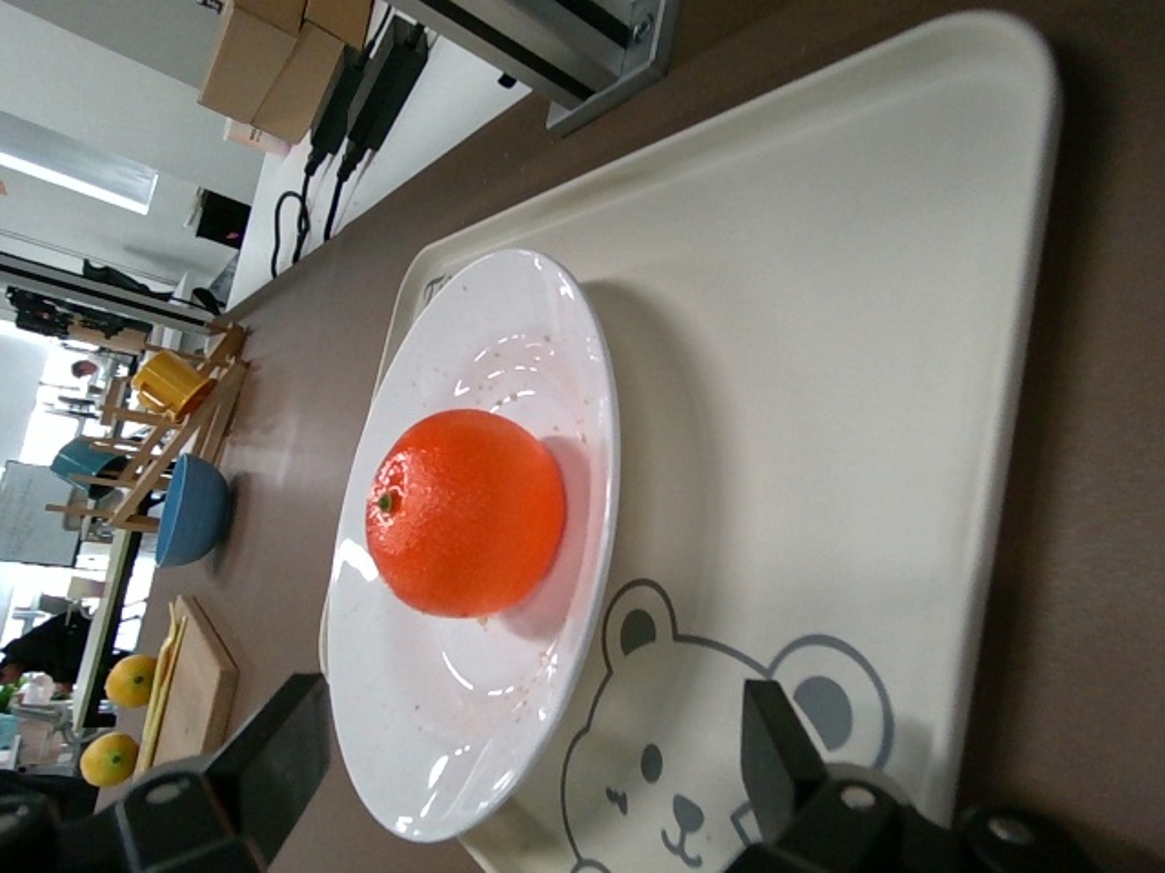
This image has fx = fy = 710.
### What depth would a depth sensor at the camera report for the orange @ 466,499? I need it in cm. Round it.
23 cm

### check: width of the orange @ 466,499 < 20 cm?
Yes

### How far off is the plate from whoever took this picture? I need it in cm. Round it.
29 cm

